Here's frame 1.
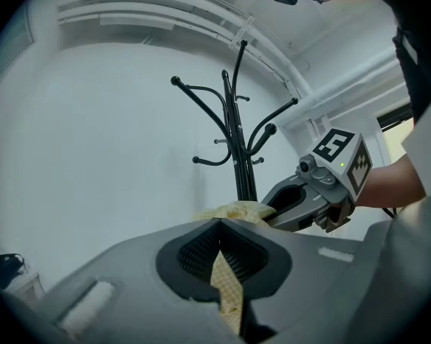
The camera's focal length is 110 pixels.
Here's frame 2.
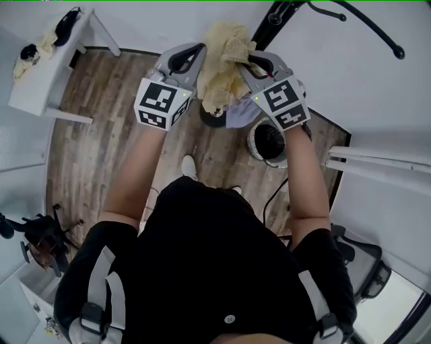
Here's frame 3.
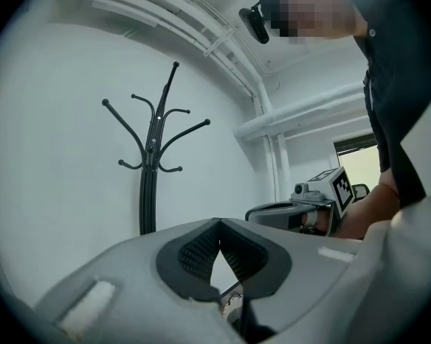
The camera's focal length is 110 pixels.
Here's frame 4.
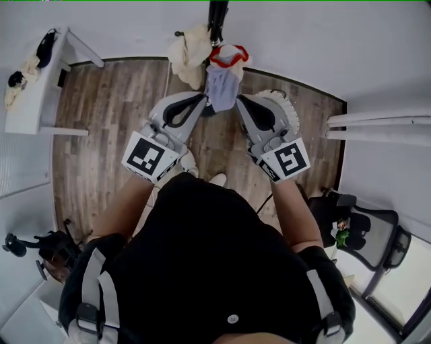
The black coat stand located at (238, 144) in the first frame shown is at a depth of 29.2 centimetres.
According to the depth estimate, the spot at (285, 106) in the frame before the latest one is 91.1 centimetres from the camera.
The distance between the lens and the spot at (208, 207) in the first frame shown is 63.2 centimetres.
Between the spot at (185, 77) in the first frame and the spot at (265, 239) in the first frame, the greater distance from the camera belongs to the spot at (185, 77) in the first frame.
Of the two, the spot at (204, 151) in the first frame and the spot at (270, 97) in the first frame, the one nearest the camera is the spot at (204, 151) in the first frame.
